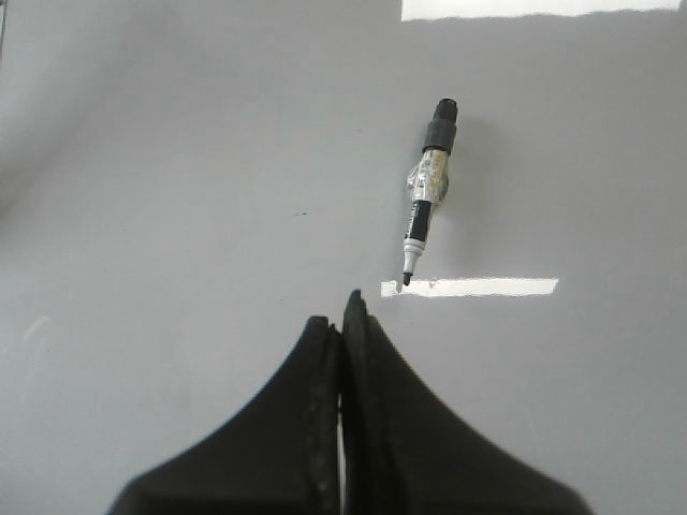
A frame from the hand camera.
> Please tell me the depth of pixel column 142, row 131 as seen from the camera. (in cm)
39.5 cm
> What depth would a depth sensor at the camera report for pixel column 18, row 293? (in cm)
37.2 cm
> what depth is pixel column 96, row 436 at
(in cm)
35.4 cm
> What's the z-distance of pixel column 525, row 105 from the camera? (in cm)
39.6 cm
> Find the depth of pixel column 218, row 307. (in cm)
36.9 cm
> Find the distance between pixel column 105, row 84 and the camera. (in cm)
40.3 cm
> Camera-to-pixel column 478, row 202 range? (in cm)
38.2 cm
